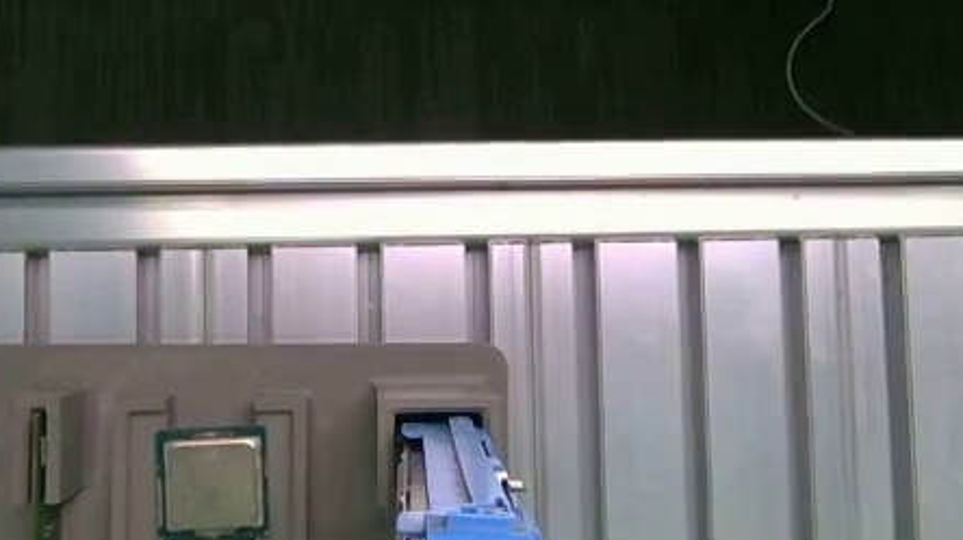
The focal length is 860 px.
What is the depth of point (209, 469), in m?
0.284
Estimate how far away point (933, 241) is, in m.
0.328
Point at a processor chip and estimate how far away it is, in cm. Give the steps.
Position in the image: (209, 489)
Opposite edges: (157, 486), (265, 483)
Span in the image = √((265 - 157)² + (486 - 483)²) = 108 px
Real span ≈ 3.6 cm
Depth = focal length × real span / span in the image = 860 × 3.6 / 108 = 28.7 cm
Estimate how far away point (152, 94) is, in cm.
112.7
